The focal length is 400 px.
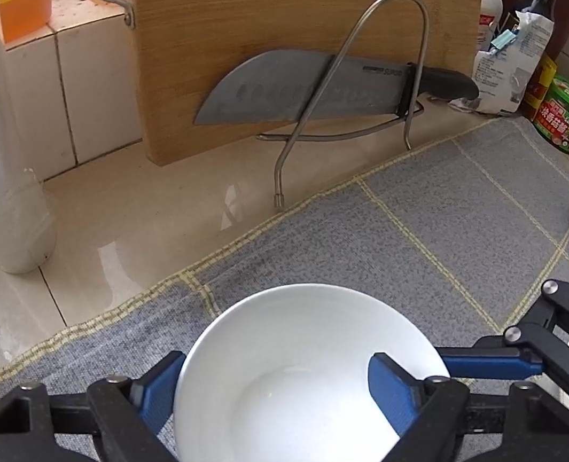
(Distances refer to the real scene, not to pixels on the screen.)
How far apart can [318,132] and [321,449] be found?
0.26m

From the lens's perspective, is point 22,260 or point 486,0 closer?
point 22,260

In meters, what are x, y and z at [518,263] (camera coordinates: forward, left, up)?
(0.293, -0.196, -0.023)

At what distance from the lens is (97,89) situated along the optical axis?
23.6cm

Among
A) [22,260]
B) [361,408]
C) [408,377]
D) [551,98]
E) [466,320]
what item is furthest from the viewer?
[551,98]

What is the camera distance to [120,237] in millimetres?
235

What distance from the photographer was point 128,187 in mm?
262

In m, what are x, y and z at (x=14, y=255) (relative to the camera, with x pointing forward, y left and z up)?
(0.193, 0.156, -0.011)

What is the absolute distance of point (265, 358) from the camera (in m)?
0.16

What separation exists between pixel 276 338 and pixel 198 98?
0.13 meters

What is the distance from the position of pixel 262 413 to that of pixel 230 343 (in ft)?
0.11

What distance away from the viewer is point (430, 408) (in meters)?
0.08

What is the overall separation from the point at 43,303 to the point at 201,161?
0.15m

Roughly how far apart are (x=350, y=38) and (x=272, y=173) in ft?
0.38

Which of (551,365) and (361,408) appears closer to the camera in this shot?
(551,365)

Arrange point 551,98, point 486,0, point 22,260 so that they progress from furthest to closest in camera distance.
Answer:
1. point 551,98
2. point 486,0
3. point 22,260

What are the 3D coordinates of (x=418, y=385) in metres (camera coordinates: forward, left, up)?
(0.106, -0.039, -0.045)

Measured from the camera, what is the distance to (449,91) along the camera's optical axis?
0.32 m

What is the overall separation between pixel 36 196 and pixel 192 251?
0.10m

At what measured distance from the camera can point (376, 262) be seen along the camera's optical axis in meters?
0.26

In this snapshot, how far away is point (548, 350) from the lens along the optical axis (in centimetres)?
12.3

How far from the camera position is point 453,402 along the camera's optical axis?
0.277ft

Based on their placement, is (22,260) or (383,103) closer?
(22,260)
